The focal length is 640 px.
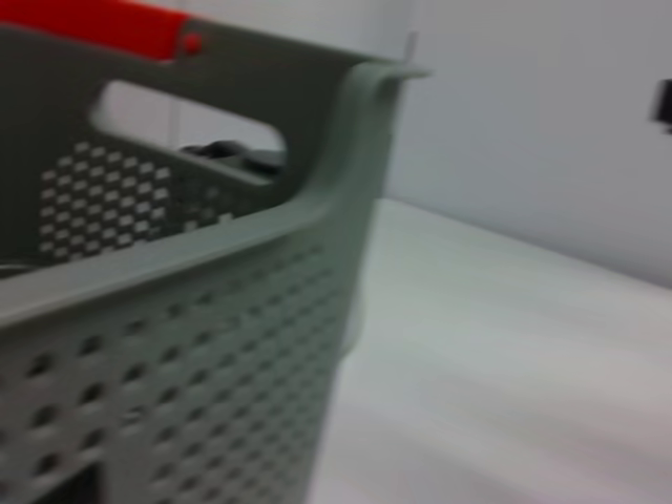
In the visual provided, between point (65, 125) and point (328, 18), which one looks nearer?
point (65, 125)

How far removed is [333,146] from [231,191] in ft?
0.43

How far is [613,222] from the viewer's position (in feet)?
2.39

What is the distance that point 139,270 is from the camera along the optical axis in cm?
11.0

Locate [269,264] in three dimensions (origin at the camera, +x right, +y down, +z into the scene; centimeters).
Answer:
(-1.5, 0.2, 16.3)

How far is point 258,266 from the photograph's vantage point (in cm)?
15.9

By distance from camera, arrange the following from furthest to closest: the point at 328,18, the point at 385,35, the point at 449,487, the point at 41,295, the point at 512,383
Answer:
1. the point at 385,35
2. the point at 328,18
3. the point at 512,383
4. the point at 449,487
5. the point at 41,295

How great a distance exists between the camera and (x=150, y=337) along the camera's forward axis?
129 mm

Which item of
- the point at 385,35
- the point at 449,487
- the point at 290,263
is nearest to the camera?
the point at 290,263

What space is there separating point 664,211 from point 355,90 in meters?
0.64

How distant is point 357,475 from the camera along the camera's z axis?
316 mm

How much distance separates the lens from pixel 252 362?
17.2 cm

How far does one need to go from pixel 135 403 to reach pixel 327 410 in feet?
0.40

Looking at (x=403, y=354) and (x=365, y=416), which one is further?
(x=403, y=354)

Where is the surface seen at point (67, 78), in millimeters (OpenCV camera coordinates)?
(-131, -89, 323)

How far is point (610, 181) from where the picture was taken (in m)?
0.72

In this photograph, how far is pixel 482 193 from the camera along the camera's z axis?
0.78 metres

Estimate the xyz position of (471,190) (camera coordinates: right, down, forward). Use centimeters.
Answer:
(17.5, -8.1, 78.7)

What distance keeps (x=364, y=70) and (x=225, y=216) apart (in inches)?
5.59

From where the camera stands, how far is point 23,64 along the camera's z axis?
327mm

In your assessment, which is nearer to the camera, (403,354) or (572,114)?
(403,354)

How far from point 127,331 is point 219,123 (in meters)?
0.43

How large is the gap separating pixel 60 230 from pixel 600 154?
587 mm
